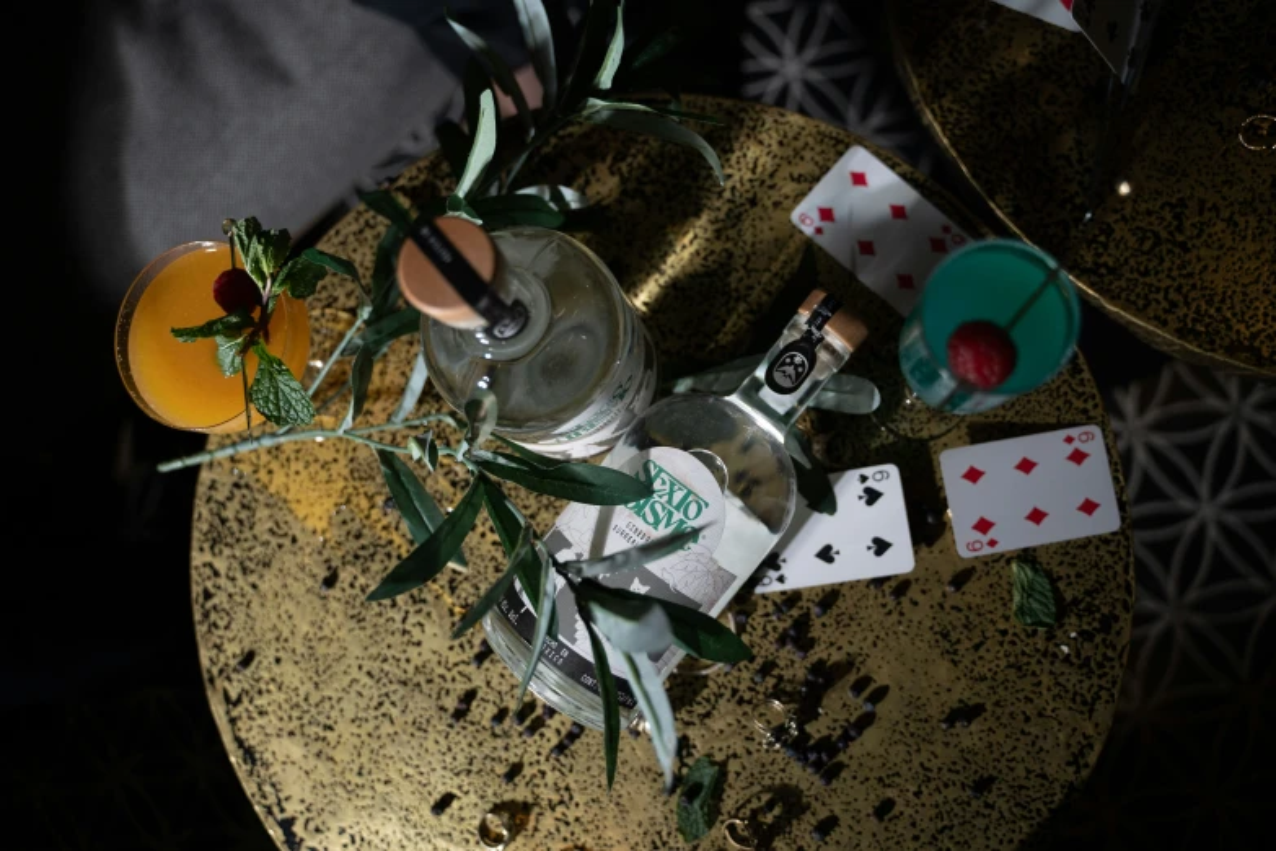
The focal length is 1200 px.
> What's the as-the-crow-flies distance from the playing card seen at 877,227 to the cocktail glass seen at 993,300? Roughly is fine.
approximately 105 mm
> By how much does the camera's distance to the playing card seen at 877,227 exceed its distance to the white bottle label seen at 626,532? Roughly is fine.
approximately 94 mm
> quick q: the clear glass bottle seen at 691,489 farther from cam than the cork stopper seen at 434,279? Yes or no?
yes
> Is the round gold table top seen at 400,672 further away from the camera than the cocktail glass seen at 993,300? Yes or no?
yes
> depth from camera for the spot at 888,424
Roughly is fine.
approximately 652 mm
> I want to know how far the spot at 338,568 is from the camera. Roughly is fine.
approximately 673 mm
